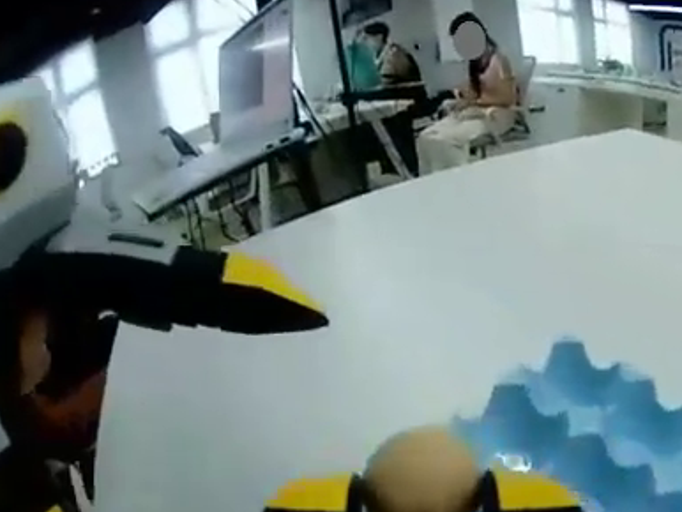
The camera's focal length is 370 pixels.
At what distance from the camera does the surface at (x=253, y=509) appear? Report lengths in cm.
16.6 cm.
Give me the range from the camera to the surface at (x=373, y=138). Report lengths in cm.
205.8 cm.
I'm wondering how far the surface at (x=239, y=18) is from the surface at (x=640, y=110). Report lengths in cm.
418.4 cm.
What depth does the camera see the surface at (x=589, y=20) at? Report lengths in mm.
3942 mm.
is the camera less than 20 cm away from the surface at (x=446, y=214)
No.
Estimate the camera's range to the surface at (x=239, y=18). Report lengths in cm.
351.8 cm.
